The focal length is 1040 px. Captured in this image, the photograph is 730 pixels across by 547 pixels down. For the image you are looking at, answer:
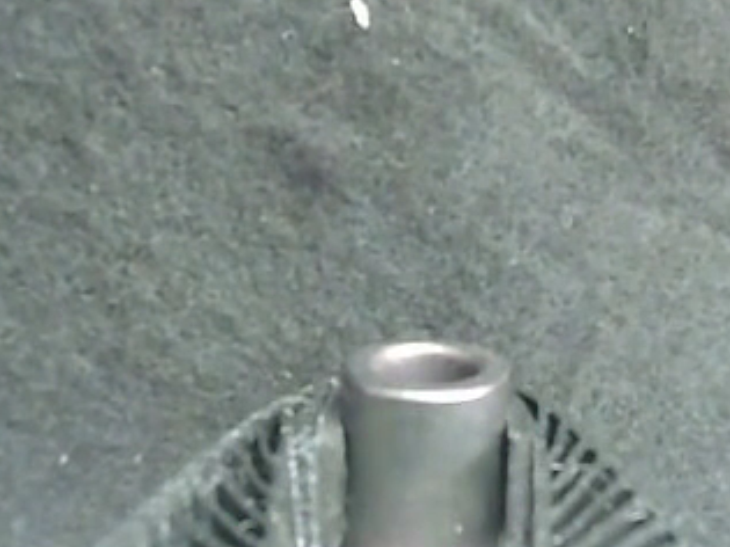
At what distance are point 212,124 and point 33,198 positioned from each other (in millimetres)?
24

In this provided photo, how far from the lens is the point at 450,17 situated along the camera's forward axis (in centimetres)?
13.7

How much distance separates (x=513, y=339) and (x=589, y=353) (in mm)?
11

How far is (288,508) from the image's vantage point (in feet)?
0.347

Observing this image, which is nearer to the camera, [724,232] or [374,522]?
[374,522]

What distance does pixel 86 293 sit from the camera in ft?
0.448

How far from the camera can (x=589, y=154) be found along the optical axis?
0.139 m

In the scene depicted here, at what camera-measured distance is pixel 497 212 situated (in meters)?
0.138

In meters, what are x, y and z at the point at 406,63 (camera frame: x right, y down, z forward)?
(0.005, -0.028, 0.137)

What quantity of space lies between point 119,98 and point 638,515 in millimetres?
82

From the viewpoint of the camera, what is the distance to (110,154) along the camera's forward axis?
0.446 ft

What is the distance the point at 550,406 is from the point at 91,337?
0.058 meters

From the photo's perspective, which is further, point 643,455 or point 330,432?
point 643,455

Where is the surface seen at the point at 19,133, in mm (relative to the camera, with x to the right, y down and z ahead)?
(-42, -17, 136)

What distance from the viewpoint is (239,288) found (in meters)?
0.137

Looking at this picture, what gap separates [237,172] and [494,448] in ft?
0.161

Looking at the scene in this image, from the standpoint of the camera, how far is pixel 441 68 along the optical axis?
137 millimetres

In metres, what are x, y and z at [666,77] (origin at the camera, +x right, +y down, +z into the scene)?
(0.041, -0.027, 0.139)

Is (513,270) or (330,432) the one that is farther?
(513,270)

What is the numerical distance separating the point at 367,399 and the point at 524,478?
0.020 metres

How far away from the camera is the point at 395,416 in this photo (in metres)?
0.113
